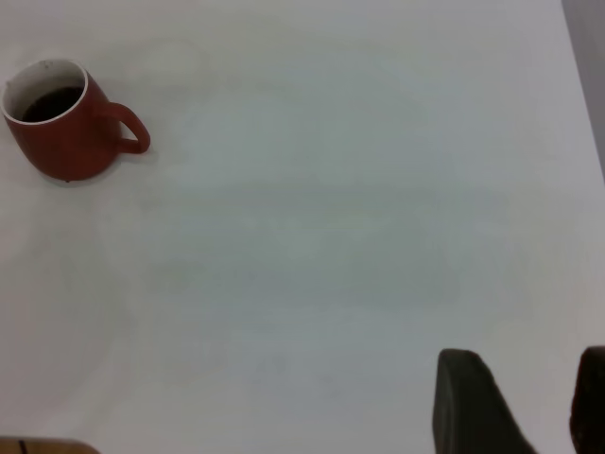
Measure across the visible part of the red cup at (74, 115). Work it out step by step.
Real span ~ 8.9 cm
Opposite edges: (21, 148), (106, 97)
Span in the image = sqrt((106 - 21)**2 + (148 - 97)**2) = 99 px
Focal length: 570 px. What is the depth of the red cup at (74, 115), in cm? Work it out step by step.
Depth = focal length * real span / span in the image = 570 * 8.9 / 99 = 51.2 cm
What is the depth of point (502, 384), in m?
0.462
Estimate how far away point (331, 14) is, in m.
0.672
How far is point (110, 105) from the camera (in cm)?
52.1
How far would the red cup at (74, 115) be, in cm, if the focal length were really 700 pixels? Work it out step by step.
Depth = focal length * real span / span in the image = 700 * 8.9 / 99 = 62.9 cm
